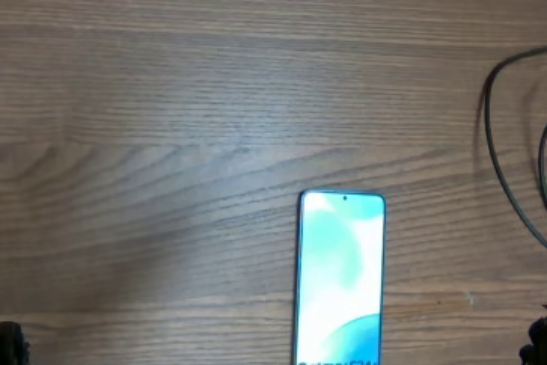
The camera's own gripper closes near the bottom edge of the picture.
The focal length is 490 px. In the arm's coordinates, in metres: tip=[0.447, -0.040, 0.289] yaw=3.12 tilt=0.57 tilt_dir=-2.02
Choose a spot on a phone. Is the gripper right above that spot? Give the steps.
Phone: at (341, 214)
Spot straight below the gripper: (165, 241)
Error right in the picture ≈ 0.142 m
Error up in the picture ≈ 0.021 m
Picture right, in the arm's axes = (cos(yaw), sin(yaw)) = (cos(3.12), sin(3.12)) = (-1.000, 0.022)
Picture up, in the arm's axes = (-sin(yaw), cos(yaw)) = (-0.022, -1.000)
Move = error right × picture right + error up × picture up = 0.142 × (-1.000, 0.022) + 0.021 × (-0.022, -1.000) = (-0.142, -0.018) m
New position = tip + move = (0.447, -0.040) + (-0.142, -0.018) = (0.305, -0.058) m
Distance to move = √((-0.142)² + (-0.018)²) = 0.143 m
Lined up (within 0.02 m)? 0.143 ≥ 0.02, so no
